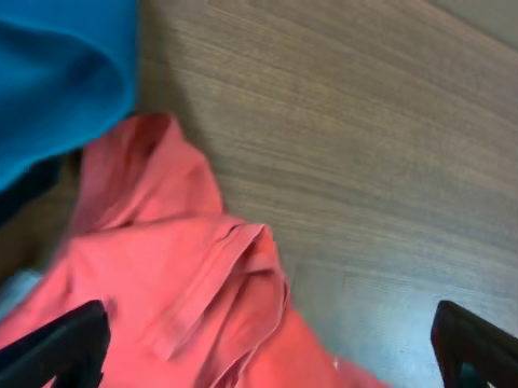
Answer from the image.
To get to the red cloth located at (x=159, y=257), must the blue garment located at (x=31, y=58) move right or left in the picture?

right

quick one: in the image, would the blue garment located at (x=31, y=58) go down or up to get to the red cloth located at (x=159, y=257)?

down

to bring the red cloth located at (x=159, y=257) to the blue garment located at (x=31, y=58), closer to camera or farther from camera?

closer

